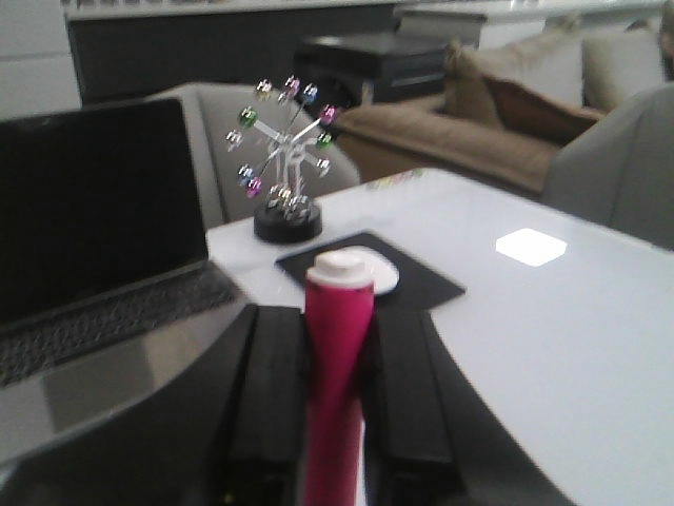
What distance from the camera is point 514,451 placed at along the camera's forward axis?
7.4 cm

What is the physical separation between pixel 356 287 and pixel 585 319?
55.2 cm

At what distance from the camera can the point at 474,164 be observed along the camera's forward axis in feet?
4.60

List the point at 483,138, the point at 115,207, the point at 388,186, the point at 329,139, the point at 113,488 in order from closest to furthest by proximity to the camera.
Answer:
the point at 113,488, the point at 115,207, the point at 329,139, the point at 388,186, the point at 483,138

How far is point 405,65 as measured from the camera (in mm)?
1979

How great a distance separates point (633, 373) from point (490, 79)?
1.21 m

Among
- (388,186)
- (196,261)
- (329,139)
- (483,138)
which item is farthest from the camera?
(483,138)

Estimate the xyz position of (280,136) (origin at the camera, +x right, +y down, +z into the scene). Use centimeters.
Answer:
(-8.0, -13.0, 72.5)

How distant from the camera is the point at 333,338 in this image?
10.4 centimetres

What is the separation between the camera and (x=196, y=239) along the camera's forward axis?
67.2 cm

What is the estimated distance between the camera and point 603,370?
0.50 m

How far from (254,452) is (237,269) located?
624mm

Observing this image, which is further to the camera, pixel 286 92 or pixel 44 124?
pixel 286 92

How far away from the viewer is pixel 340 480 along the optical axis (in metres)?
0.11

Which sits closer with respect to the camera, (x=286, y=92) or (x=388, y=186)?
(x=286, y=92)

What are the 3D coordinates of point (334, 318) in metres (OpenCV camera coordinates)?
(-0.001, 0.018, 0.103)

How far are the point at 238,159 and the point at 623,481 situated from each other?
741 mm

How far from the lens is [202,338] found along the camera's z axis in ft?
1.75

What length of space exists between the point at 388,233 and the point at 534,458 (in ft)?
1.36

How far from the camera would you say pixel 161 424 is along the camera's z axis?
72 millimetres

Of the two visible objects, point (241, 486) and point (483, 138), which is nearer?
point (241, 486)

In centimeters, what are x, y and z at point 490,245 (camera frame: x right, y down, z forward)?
(21.8, 2.2, 73.9)

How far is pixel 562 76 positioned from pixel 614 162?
1.17 m
